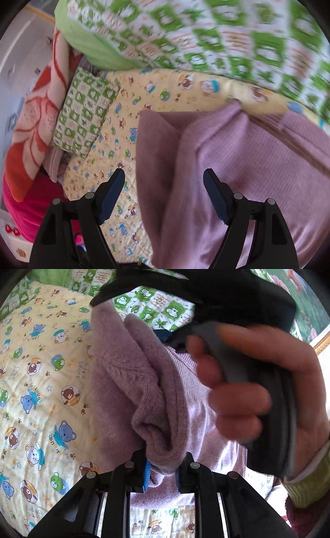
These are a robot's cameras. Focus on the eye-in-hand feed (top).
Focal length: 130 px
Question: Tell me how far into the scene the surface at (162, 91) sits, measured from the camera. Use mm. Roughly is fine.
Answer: approximately 242 mm

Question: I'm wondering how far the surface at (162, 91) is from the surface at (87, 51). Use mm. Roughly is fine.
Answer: approximately 368 mm

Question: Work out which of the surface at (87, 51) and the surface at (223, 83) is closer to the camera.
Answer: the surface at (223, 83)

